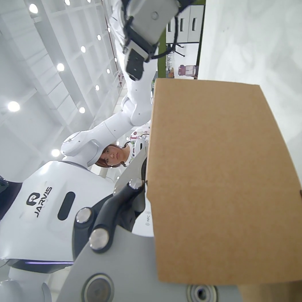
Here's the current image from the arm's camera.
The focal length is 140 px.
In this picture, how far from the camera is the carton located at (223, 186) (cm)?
5.7
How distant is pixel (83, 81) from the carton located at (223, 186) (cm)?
634.6
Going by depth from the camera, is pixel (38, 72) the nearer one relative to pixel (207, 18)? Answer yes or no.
no
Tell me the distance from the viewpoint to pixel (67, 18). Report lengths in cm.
391.8
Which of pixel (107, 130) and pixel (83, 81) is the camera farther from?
pixel (83, 81)
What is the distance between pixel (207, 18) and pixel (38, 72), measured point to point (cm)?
510.2
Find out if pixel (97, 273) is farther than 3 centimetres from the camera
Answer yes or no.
yes
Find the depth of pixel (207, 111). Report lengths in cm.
7.9
